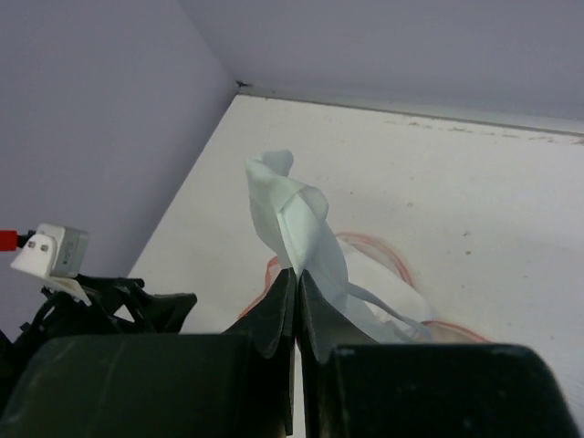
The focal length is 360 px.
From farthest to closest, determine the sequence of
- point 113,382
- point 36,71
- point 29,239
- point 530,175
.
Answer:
point 36,71, point 530,175, point 29,239, point 113,382

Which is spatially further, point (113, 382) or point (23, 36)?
point (23, 36)

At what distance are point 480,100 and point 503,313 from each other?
325 millimetres

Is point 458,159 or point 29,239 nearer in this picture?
point 29,239

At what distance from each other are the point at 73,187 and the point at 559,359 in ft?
2.474

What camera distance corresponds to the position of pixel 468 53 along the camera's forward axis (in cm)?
49.1

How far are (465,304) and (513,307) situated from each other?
0.175ft

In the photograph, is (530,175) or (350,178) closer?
(530,175)

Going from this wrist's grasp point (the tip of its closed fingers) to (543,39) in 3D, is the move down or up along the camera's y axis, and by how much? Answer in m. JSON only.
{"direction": "up", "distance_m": 0.241}

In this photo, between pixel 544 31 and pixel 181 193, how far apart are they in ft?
2.147

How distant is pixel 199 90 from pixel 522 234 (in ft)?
2.224

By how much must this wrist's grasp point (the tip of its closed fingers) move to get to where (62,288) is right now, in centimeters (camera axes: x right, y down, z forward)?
(-20.7, 3.8, 16.3)

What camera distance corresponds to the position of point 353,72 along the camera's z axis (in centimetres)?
63.2

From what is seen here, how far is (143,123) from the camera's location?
2.292 feet

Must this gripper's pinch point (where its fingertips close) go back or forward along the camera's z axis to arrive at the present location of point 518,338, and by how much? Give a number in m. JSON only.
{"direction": "forward", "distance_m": 0.269}

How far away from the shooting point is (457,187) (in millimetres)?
526

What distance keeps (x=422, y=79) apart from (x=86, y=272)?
69.8 centimetres

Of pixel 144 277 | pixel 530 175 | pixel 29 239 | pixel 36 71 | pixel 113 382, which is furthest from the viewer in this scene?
pixel 144 277

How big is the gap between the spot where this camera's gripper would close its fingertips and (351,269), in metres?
0.363

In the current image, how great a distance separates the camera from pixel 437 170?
1.804 ft

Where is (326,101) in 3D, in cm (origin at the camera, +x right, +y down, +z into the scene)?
(5.3, -24.3, 70.7)

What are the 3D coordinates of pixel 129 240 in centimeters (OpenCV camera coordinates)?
(-35.4, 3.3, 74.2)

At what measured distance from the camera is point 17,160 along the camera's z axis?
54.3cm

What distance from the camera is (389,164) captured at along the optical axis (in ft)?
1.927

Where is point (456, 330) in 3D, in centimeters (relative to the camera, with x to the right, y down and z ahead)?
(19.5, 13.2, 44.2)

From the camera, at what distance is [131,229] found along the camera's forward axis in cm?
74.2

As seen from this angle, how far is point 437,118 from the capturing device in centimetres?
59.0
